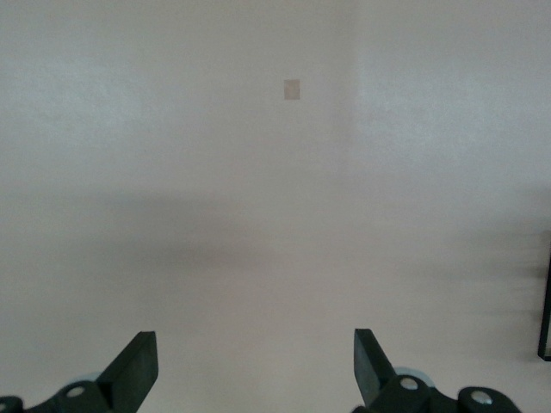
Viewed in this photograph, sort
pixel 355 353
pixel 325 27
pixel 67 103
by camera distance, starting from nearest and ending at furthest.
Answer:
pixel 355 353, pixel 325 27, pixel 67 103

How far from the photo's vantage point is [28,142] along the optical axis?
1.774ft

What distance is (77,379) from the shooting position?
24.10 inches

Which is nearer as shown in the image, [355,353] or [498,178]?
[355,353]

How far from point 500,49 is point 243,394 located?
0.71 metres

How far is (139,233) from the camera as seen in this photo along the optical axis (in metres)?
0.56

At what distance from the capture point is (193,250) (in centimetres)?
56.2

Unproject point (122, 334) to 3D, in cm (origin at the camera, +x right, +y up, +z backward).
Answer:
(-27.9, -22.2, -59.3)

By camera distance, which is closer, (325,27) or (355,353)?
(355,353)

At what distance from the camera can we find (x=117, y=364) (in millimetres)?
120

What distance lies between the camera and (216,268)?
56.6cm

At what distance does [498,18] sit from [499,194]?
0.859ft

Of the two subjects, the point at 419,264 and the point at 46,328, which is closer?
the point at 419,264

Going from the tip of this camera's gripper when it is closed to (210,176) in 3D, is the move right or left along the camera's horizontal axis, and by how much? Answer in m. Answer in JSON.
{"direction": "left", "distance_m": 0.099}

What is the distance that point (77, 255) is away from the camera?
0.57 m

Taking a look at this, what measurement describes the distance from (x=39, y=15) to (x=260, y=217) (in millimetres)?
459

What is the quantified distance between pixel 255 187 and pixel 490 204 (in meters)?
0.38

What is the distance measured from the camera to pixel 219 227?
554 millimetres

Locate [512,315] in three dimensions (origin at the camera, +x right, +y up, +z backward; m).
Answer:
(0.399, -0.179, -0.562)

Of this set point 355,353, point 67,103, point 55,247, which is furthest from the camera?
point 55,247

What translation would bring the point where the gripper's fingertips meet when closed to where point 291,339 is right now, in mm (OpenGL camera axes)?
(33, -164, -419)

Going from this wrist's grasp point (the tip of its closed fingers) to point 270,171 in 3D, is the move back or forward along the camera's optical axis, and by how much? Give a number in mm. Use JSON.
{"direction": "forward", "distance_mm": 371}

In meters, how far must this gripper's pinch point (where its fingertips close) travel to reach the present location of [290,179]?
0.39

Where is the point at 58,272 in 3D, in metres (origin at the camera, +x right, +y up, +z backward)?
(-0.384, -0.109, -0.578)

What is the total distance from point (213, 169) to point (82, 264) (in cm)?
28.7

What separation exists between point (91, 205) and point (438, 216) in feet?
1.88

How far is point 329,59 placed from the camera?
1.650ft
